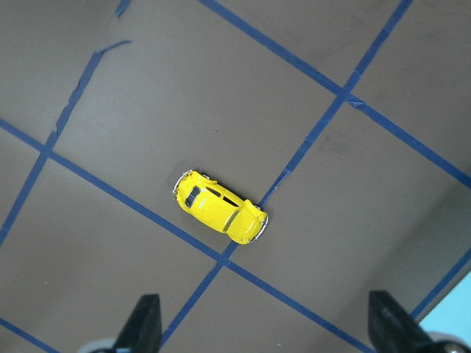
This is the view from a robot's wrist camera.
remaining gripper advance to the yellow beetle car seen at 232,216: 21.3 cm.
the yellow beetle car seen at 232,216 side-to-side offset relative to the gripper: Left 1.7 cm.
